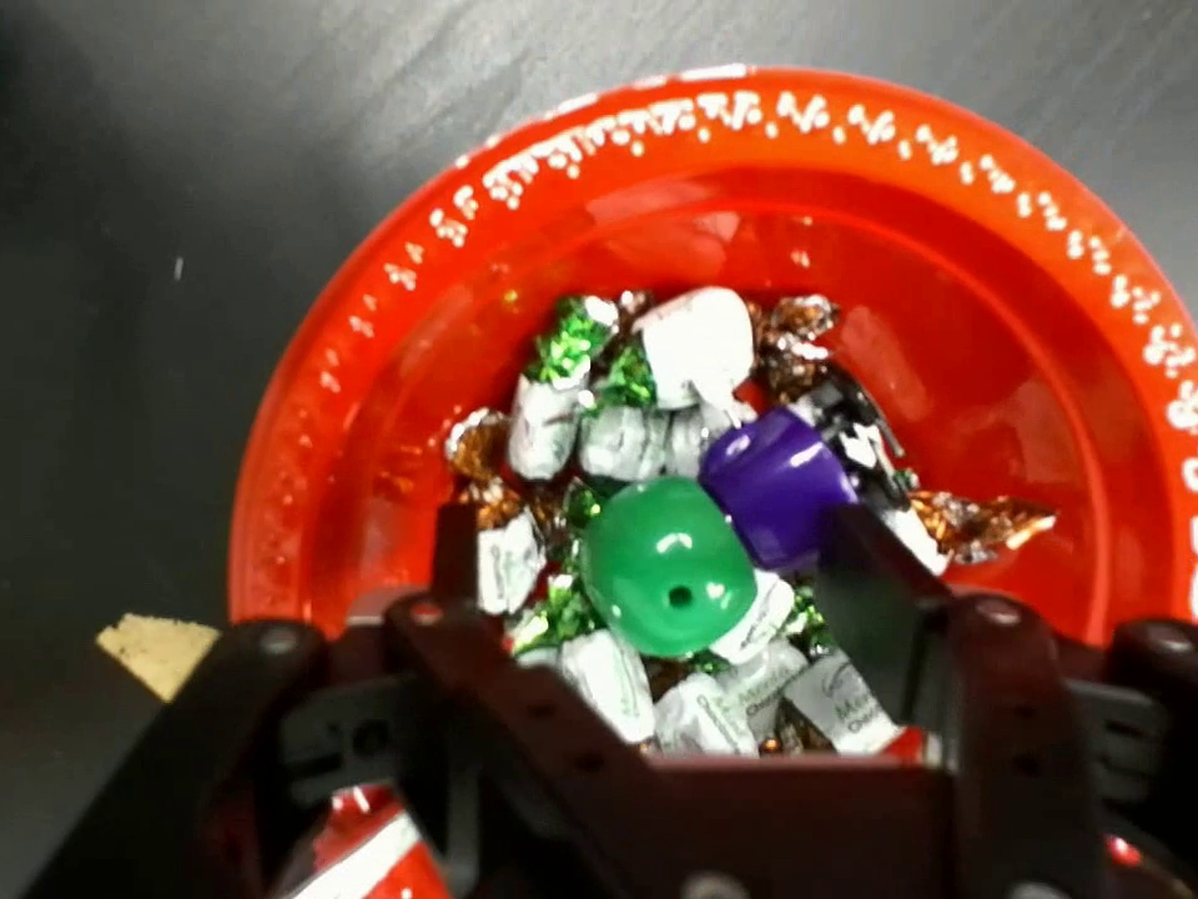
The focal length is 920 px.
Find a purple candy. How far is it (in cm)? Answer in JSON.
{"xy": [775, 478], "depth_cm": 16.5}
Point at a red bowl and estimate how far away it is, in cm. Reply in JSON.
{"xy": [775, 182], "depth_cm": 15.6}
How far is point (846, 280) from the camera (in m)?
0.175
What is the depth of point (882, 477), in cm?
18.0
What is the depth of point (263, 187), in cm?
19.5
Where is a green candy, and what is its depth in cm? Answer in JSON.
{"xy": [664, 560], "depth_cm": 17.1}
